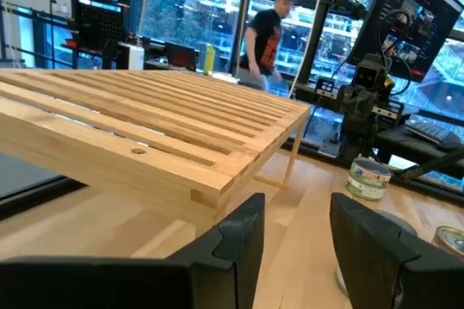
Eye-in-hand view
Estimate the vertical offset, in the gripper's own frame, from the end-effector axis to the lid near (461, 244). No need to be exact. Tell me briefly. Around 8 inches down, I think.
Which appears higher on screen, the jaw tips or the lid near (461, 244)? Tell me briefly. The jaw tips are higher in the image.
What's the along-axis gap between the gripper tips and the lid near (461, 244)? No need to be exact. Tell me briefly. Estimated 10 inches.
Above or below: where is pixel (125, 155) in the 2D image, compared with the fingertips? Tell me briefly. Pixel (125, 155) appears above the fingertips in the 2D image.
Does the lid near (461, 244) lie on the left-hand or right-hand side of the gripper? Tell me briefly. Right, as far as I can tell.
